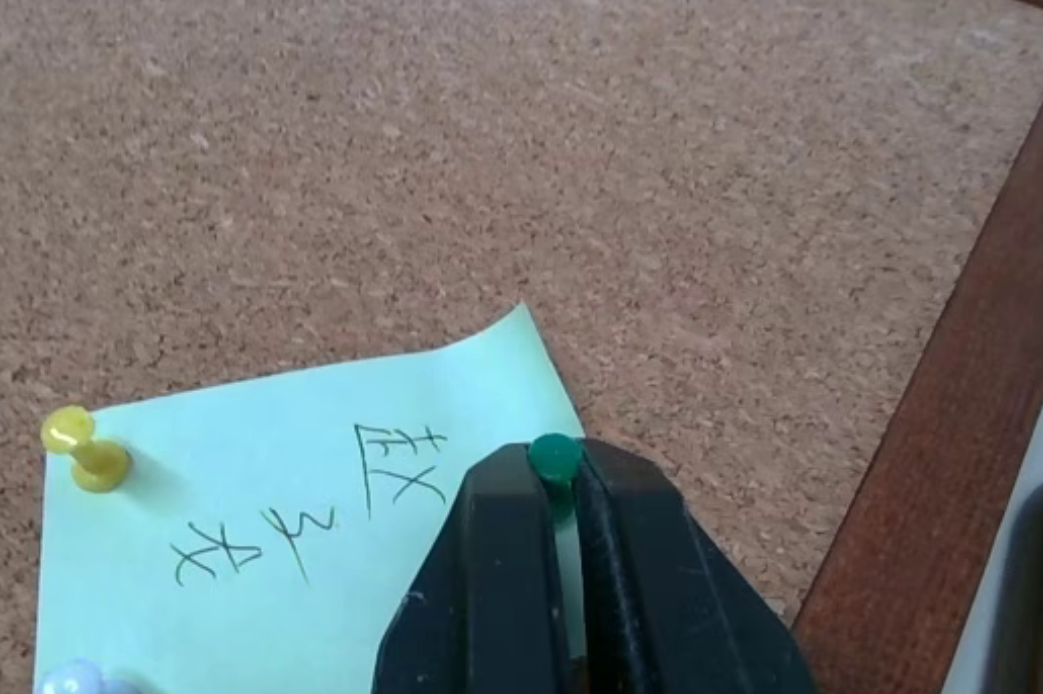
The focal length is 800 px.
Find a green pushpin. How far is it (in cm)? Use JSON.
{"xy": [555, 452], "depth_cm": 9.8}
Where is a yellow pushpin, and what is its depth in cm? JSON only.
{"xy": [102, 462], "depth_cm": 10.8}
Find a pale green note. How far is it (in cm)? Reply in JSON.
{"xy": [304, 486], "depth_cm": 11.0}
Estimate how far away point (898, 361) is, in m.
0.13
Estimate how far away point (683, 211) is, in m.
0.14
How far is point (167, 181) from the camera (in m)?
0.14
